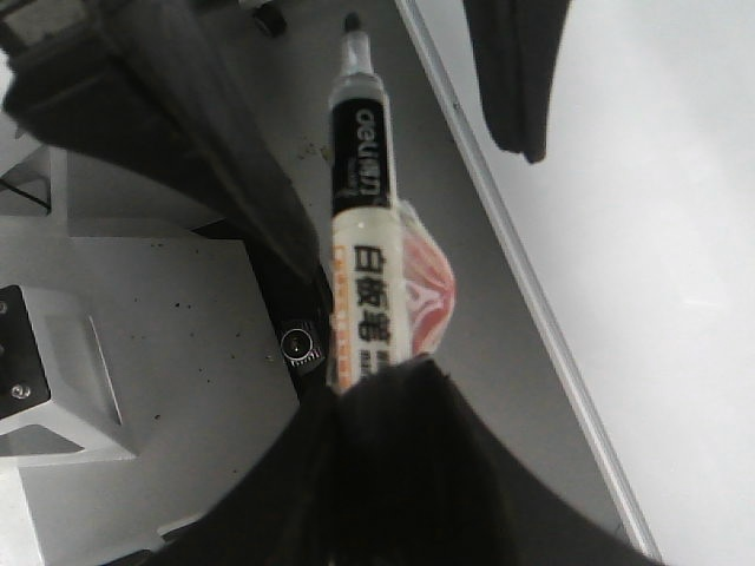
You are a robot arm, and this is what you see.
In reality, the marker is 16 millimetres wide.
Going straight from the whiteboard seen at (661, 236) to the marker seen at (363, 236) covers 256 millimetres.
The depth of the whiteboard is 326 millimetres.
